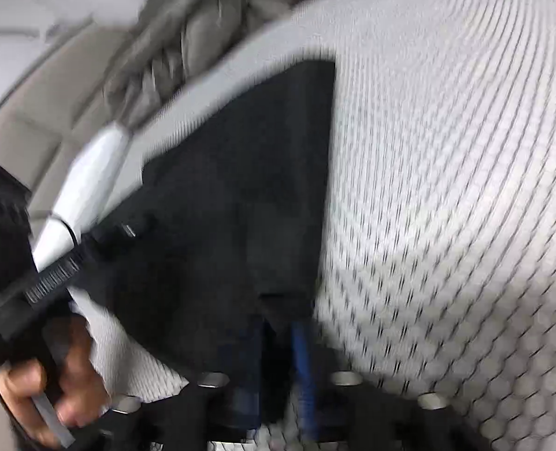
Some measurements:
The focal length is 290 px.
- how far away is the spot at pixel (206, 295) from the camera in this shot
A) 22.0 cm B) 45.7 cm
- A)
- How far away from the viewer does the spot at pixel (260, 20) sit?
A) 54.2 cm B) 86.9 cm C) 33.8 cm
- A)
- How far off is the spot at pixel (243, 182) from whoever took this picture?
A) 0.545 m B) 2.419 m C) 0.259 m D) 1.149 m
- C)
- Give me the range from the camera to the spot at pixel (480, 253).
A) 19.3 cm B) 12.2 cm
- B)
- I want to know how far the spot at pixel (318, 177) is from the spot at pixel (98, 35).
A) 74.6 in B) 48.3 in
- A)
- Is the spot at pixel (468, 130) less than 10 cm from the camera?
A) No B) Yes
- A)
